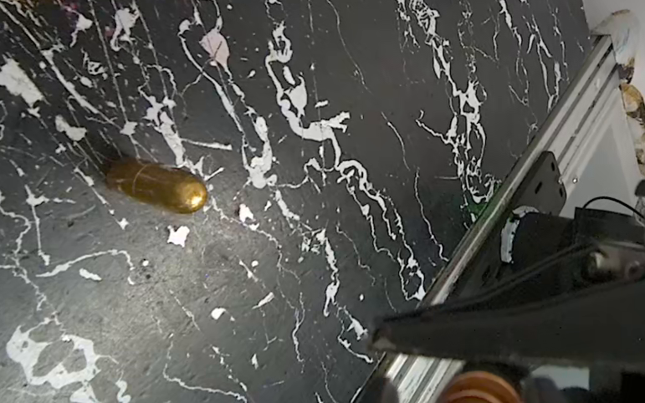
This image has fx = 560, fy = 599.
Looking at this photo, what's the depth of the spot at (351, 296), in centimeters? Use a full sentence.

The z-distance from the camera to the spot at (351, 296) is 42.4 centimeters.

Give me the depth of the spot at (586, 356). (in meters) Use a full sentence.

Measured from the camera, the spot at (586, 356) is 0.119 meters away.

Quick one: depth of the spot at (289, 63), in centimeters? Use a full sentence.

Along the camera's viewing axis, the spot at (289, 63) is 36.4 centimeters out.

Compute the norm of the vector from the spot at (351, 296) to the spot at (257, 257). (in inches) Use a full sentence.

Between the spot at (351, 296) and the spot at (257, 257), the distance is 3.3 inches.

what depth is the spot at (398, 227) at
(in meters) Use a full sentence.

The distance from the camera to the spot at (398, 227) is 0.445 meters.

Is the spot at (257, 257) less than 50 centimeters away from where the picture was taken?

yes

